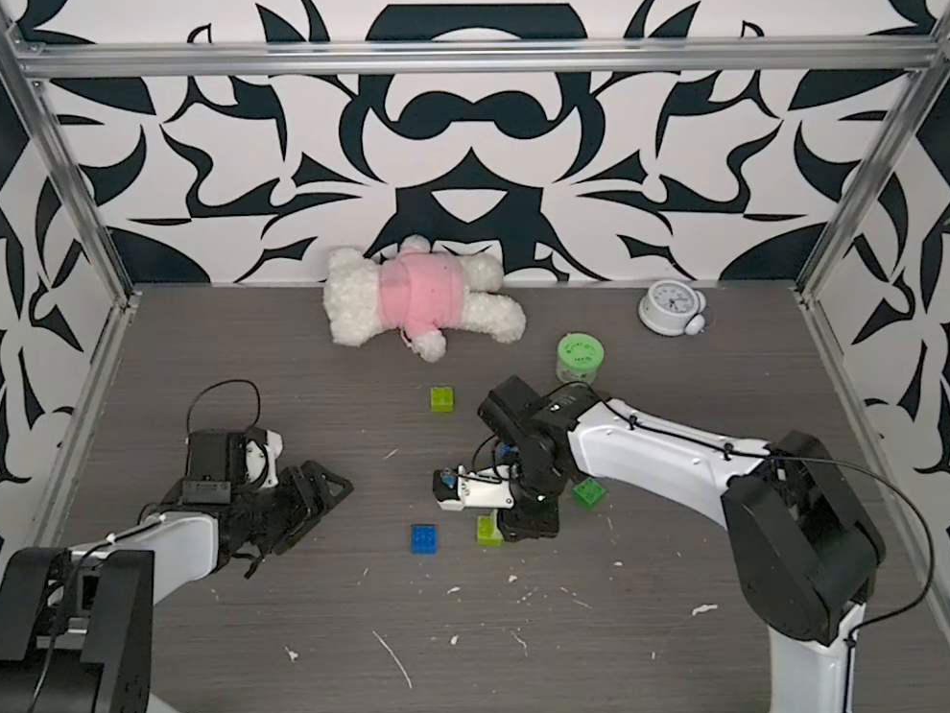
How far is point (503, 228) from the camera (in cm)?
119.4
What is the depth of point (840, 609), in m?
0.522
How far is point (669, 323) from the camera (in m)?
1.150
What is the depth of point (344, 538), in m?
0.942
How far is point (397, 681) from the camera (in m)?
0.837
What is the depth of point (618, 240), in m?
1.219
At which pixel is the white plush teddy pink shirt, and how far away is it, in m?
(422, 295), 1.096 m
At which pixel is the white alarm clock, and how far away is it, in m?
(667, 306), 1.159 m
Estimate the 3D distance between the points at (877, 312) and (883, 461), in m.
0.225
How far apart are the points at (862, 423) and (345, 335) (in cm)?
80.7
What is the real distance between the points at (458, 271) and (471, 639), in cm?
53.5
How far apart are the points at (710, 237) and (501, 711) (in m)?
0.813
